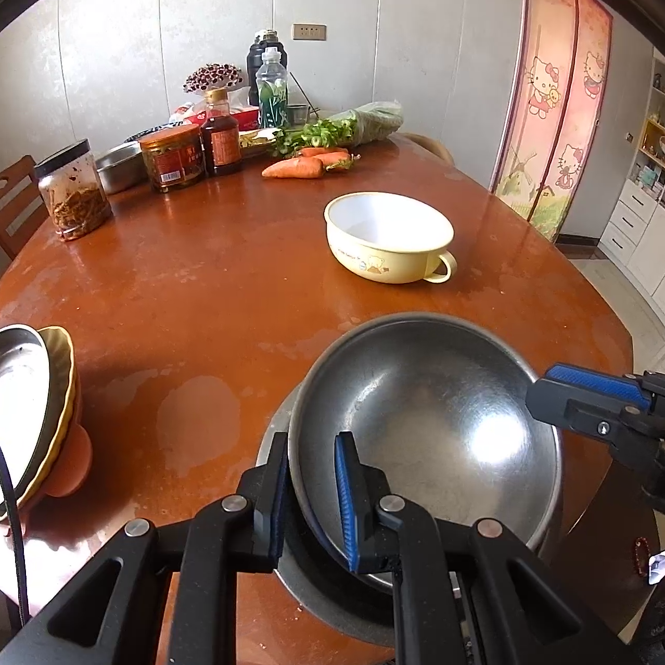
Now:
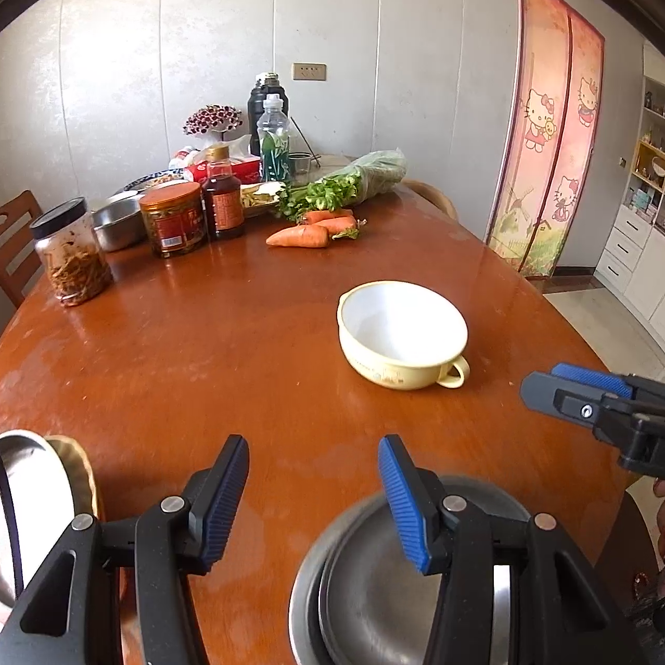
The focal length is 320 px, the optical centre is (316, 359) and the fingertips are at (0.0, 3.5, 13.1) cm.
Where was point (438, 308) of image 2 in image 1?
[424, 214]
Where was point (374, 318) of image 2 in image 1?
[362, 223]
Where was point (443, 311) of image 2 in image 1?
[429, 216]
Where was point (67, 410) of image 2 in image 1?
[59, 322]
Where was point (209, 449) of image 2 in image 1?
[192, 337]
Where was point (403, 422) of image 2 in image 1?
[388, 311]
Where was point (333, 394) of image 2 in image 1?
[319, 288]
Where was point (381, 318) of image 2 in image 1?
[369, 225]
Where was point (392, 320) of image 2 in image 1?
[378, 223]
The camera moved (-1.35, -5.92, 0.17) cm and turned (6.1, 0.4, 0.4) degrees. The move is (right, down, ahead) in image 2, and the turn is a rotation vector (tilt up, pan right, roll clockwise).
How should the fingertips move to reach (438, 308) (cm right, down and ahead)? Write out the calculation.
Same point in image 1: (424, 214)
Lens distortion: too large to triangulate
Depth by eye ≈ 28.1 cm
Right of the camera ≈ 11.4 cm
Down from the camera ≈ -4.7 cm
Offset = (right, down, depth) − fingertips = (11.4, -4.7, 28.1) − (0.0, 3.5, 13.1) = (11.4, -8.2, 15.0) cm
Between the fingers? no
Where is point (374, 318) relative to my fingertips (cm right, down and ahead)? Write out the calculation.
Same point in image 1: (362, 223)
Lens distortion: too large to triangulate
Depth by eye ≈ 29.9 cm
Right of the camera = (x − centre x) × depth / focal length = (374 − 316) × 29.9 / 320 = 5.4 cm
Down from the camera = (y − centre y) × depth / focal length = (318 − 359) × 29.9 / 320 = -3.8 cm
Offset = (right, down, depth) − fingertips = (5.4, -3.8, 29.9) − (0.0, 3.5, 13.1) = (5.4, -7.3, 16.8) cm
Between the fingers? no
